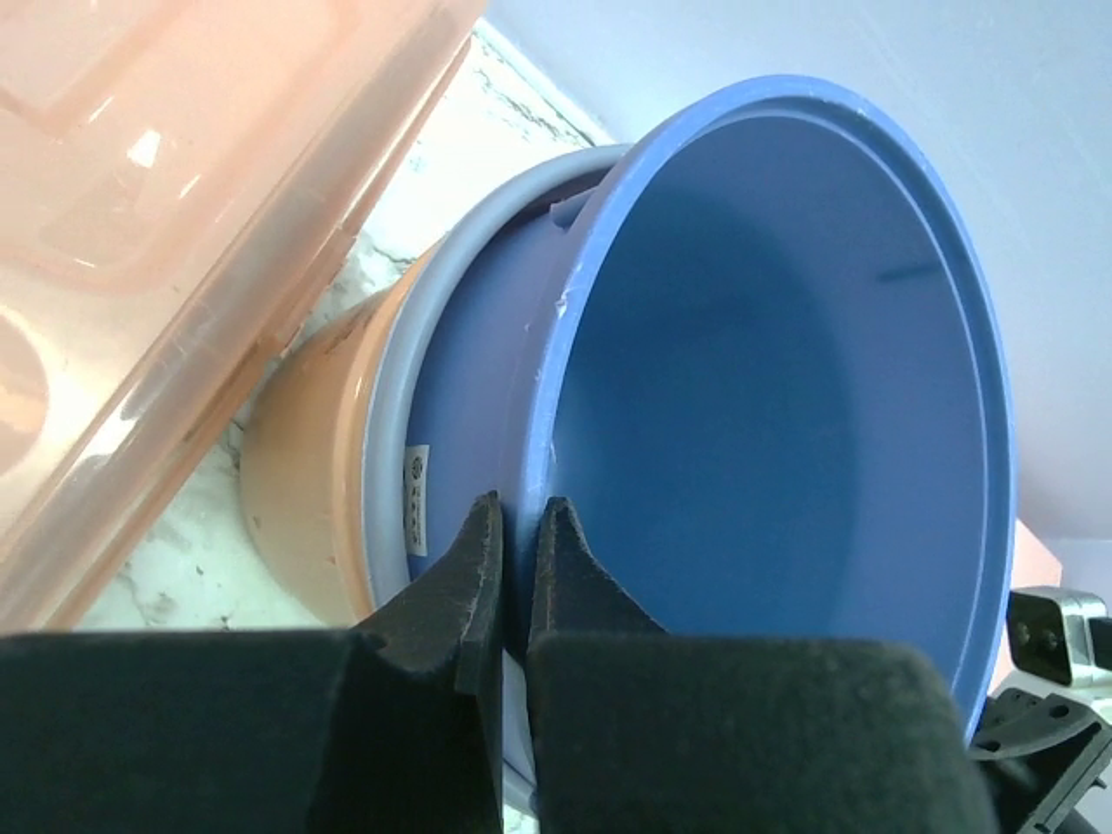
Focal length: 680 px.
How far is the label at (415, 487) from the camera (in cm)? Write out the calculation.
Real span ≈ 2.8 cm
Endpoints: (414, 555), (416, 447)
Span in pixels = √((416 − 414)² + (555 − 447)²) = 108 px
Distance = focal length × real span ÷ span in pixels = 680 × 2.8 ÷ 108 = 17.6 cm
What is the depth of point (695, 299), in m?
0.291
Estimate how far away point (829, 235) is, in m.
0.257
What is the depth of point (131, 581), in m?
0.387
